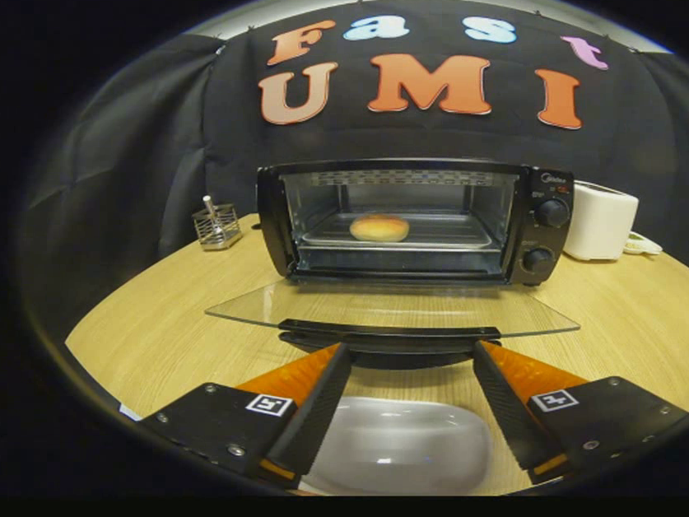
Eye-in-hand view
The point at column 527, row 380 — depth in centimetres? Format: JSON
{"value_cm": 8.3}
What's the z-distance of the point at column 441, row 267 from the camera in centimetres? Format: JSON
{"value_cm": 33.0}
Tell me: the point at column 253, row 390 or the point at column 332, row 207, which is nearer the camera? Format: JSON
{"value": "point at column 253, row 390"}
